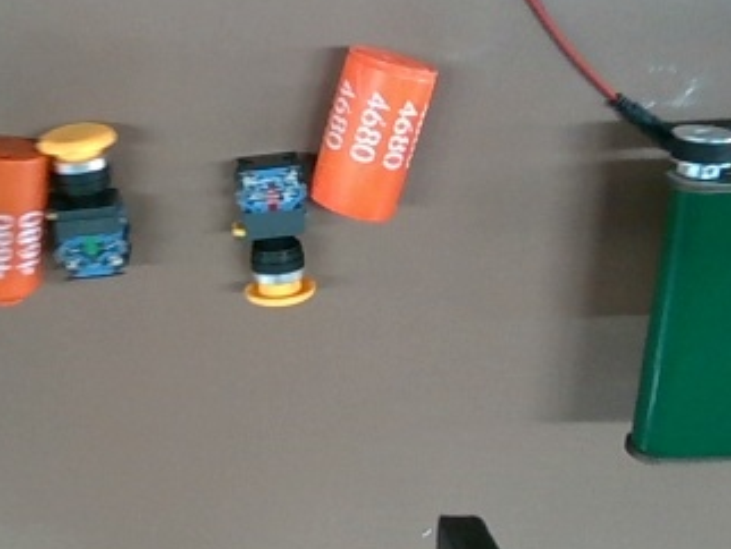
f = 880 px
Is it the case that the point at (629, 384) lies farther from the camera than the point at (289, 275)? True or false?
true
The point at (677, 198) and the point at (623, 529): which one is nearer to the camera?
the point at (677, 198)
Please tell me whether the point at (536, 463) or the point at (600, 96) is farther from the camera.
the point at (536, 463)
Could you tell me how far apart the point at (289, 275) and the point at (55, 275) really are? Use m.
0.134 m
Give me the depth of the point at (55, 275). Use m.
0.480 m
